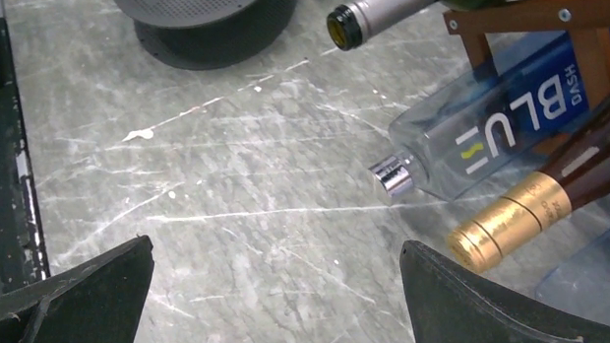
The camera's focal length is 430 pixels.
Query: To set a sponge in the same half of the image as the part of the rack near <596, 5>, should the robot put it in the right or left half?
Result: right
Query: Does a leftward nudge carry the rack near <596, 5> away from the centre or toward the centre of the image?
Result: toward the centre
